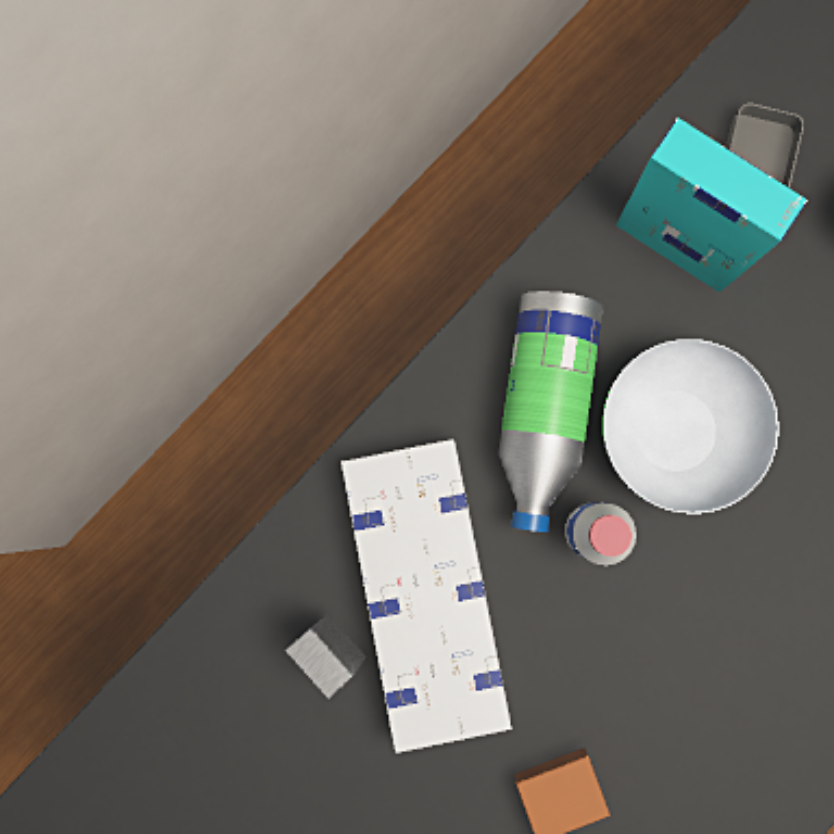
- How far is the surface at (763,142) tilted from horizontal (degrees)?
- About 0°
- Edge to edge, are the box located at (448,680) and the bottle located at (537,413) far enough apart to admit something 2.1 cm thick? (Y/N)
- Y
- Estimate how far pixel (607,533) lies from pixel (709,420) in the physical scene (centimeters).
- About 16.8 cm
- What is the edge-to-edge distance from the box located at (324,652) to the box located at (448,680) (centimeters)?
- About 1.5 cm
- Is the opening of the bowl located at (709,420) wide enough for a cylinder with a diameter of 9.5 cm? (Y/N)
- Y
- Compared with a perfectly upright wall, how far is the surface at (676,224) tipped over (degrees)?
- About 0°
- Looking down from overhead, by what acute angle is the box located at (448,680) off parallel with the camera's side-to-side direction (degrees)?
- About 79°
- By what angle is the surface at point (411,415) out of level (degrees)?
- About 0°
